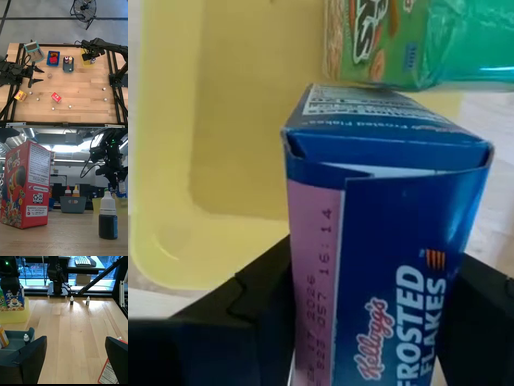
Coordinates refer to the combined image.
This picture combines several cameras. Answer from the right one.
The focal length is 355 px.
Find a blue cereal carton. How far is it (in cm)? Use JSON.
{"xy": [386, 256], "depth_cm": 6.8}
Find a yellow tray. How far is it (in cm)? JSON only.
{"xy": [218, 157], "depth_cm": 20.4}
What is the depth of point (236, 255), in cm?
22.3
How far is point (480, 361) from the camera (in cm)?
6.9
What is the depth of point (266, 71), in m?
0.194
